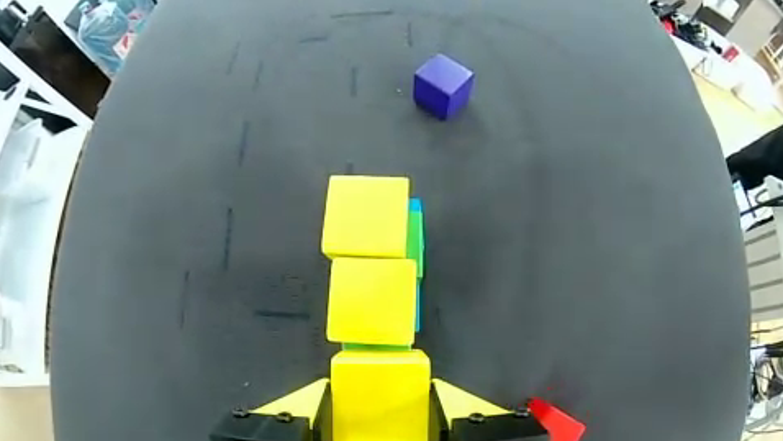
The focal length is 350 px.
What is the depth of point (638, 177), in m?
0.214
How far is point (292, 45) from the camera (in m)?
0.262
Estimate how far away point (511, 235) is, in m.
0.211
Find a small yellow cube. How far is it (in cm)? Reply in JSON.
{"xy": [372, 299], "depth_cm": 12.0}
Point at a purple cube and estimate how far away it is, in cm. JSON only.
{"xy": [441, 81], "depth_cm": 20.7}
